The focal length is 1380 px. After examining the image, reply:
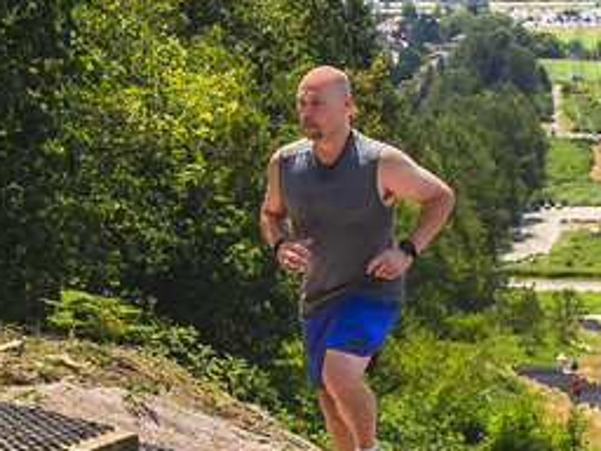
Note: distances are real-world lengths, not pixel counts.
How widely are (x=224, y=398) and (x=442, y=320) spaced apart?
88.7 feet

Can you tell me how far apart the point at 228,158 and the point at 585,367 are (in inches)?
1174

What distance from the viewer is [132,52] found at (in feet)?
61.0

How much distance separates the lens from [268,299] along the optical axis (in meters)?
18.2

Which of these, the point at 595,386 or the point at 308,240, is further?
the point at 595,386

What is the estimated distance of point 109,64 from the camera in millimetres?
15335

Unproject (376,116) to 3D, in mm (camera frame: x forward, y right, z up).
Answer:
(38435, 2131, 3041)

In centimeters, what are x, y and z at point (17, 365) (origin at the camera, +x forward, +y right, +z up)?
(845, -169, -84)

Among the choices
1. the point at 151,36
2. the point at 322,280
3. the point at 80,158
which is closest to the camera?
the point at 322,280

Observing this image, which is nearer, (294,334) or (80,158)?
(80,158)

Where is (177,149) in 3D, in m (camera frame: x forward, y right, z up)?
(18.04, -1.59, 0.99)

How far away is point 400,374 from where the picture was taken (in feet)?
69.0

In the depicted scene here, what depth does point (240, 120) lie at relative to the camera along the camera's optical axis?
21.8m

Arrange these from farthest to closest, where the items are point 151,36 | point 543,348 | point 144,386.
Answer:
point 543,348 > point 151,36 > point 144,386

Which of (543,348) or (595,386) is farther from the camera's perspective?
(543,348)

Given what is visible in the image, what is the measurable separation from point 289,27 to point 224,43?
4257 millimetres

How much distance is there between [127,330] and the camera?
41.6 ft

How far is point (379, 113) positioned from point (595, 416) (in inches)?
714

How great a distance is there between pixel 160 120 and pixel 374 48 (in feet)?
89.4

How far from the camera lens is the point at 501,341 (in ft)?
177

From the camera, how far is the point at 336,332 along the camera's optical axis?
6421 millimetres

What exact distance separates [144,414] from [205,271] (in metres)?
9.40

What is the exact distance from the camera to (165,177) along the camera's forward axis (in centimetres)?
1784
